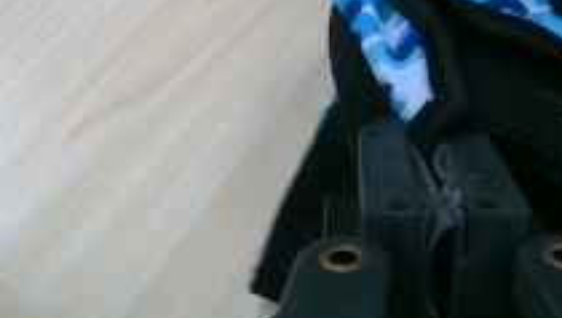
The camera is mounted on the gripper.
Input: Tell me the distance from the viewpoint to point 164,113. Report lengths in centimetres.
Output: approximately 23.9 centimetres
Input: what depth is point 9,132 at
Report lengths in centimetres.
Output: approximately 25.3 centimetres
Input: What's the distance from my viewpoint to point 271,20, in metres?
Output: approximately 0.255 metres
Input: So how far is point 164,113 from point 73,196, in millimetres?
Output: approximately 45 millimetres
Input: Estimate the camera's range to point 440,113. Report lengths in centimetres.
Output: approximately 9.8 centimetres
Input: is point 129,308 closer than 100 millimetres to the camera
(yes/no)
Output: no
